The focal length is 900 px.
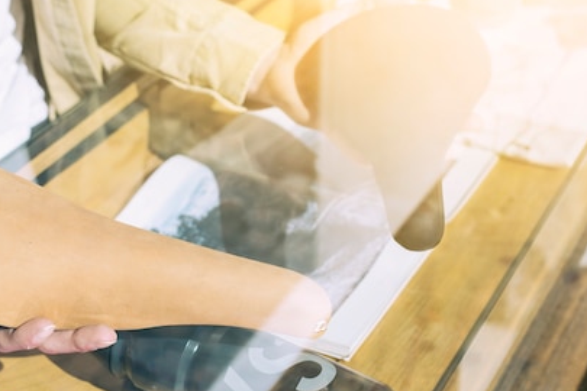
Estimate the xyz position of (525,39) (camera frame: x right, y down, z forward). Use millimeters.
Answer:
(278, -187, 1097)

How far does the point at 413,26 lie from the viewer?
0.74 metres

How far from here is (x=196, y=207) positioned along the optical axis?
751 millimetres

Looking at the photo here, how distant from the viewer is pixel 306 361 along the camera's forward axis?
23.7 inches

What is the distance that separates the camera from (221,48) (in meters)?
0.90

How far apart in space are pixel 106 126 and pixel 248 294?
326 millimetres

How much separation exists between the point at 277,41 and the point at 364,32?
13 cm

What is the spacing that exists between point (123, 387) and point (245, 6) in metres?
0.55

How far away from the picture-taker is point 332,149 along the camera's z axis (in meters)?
0.81

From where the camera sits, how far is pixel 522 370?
2.32 ft

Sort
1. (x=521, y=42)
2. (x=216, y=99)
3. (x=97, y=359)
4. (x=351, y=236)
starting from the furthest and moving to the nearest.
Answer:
(x=521, y=42)
(x=216, y=99)
(x=351, y=236)
(x=97, y=359)

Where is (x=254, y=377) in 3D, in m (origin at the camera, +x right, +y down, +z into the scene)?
(-0.03, 0.12, 0.58)

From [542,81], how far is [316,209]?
0.38 meters

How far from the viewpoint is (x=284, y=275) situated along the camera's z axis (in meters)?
0.61

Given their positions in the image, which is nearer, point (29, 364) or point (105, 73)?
point (29, 364)

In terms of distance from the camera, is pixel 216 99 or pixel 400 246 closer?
pixel 400 246

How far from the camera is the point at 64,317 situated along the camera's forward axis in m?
0.57

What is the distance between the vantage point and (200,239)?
698 millimetres

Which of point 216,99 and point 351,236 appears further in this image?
point 216,99

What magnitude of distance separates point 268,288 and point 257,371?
0.05 metres

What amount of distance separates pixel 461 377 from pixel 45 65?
0.55 m

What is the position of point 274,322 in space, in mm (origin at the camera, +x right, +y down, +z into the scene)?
(-12, 81, 575)

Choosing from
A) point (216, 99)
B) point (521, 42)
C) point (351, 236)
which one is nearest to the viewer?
point (351, 236)
